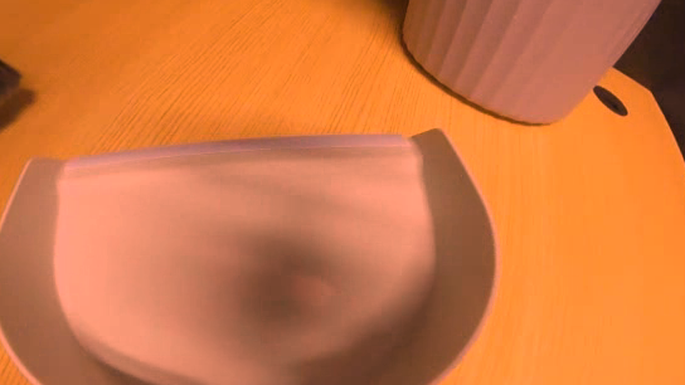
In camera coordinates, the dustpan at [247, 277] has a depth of 16.8 cm.
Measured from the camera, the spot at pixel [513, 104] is 29.7 cm away.
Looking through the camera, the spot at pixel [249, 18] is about 36.4 cm away.
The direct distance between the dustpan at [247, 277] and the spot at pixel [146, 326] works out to 5.1 cm.
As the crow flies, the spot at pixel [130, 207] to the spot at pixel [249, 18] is 28.4 cm.
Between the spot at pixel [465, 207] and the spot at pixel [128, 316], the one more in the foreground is the spot at pixel [128, 316].
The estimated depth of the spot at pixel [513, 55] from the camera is 26.0 cm.
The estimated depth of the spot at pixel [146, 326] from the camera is 14.6 cm.
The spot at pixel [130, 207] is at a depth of 17.0 cm.
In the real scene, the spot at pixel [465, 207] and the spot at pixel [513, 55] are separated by 16.6 cm, point to point.
